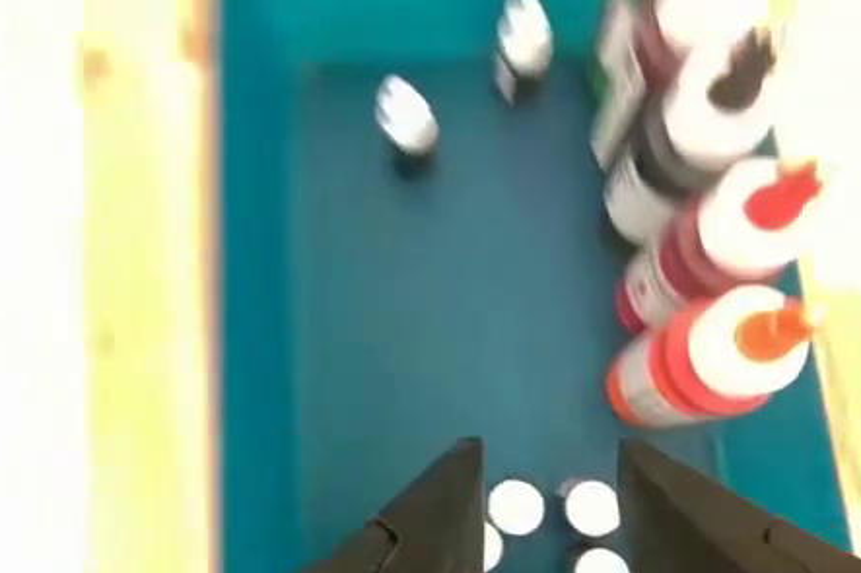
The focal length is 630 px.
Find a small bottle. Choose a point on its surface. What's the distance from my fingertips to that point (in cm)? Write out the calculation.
Where the fingertips would meet: at (551, 461), depth: about 10.9 cm
Small bottle: at (523, 32), depth: about 23.8 cm
Ahead = object depth - fingertip depth = 23.8 - 10.9 = 12.9 cm
Right of the fingertips: about 0.2 cm
Down from the fingertips: about -14.1 cm
Straight-line distance = sqrt(ahead^2 + right^2 + down^2) = sqrt(12.9^2 + 0.2^2 + (-14.1)^2) = 19.1 cm
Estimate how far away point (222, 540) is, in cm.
18.1
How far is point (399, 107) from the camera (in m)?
0.23
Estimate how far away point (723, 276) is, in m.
0.18
